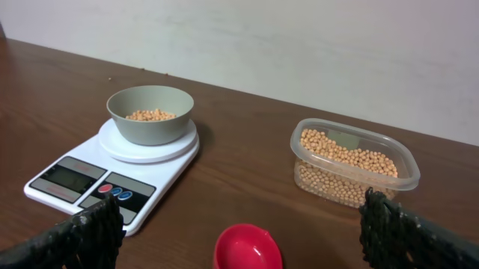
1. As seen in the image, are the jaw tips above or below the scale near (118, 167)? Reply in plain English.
In the image, the jaw tips are below the scale near (118, 167).
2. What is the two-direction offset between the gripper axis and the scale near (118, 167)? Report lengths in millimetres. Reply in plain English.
In the gripper frame, pointing the fingers straight at the scale near (118, 167) calls for a shift of 154 millimetres left and 98 millimetres down.
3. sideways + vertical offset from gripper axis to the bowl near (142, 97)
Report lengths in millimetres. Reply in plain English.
To center the bowl near (142, 97) on the tool axis, the gripper moves 154 millimetres left and 38 millimetres down.
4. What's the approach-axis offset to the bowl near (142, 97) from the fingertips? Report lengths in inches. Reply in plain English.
Ignoring sideways offset, the bowl near (142, 97) is ahead of the fingertips along the gripper's axis by 12.0 inches.
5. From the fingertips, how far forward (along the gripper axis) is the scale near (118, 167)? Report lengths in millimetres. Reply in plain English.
In the pointing direction, the distance still to close between the jaws and the scale near (118, 167) is 191 millimetres.
